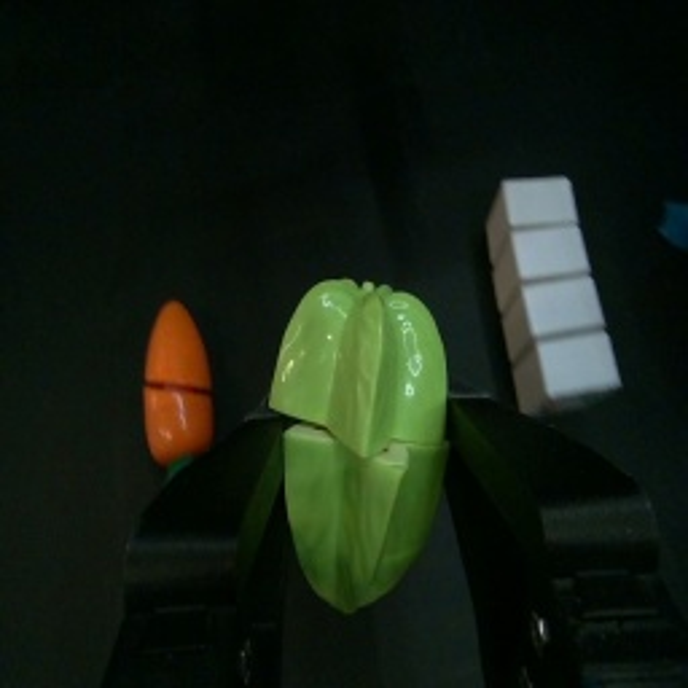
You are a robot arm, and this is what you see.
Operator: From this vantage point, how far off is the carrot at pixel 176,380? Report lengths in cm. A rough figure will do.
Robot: 21 centimetres
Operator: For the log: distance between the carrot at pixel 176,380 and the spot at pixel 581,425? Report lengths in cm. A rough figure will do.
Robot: 22 centimetres
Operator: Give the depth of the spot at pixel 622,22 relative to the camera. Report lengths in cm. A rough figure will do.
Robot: 31 centimetres
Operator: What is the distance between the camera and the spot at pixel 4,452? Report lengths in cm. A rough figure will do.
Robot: 23 centimetres
